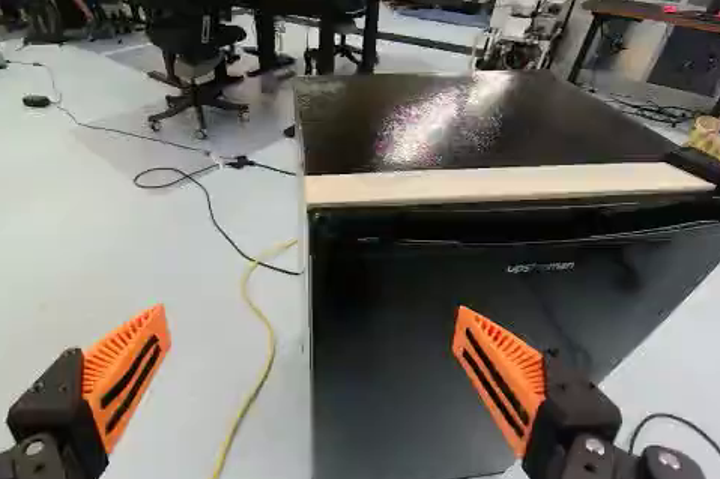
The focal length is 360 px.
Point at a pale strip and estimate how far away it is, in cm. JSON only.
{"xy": [510, 185], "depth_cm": 35.7}
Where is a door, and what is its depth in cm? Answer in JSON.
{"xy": [403, 362], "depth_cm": 46.0}
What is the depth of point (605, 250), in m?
0.350
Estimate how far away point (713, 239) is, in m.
0.356
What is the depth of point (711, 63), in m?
2.236
